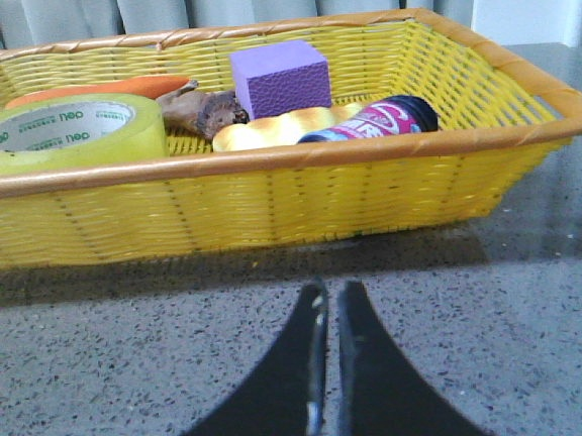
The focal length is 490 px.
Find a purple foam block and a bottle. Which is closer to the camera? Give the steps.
Purple foam block: at (279, 78), depth: about 33.7 cm
Bottle: at (400, 113), depth: about 27.3 cm
Depths: 27.3 < 33.7
Answer: bottle
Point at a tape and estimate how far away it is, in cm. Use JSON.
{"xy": [82, 130], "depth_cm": 33.1}
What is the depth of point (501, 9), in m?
0.604
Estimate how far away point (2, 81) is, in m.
0.427
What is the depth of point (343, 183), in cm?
21.5
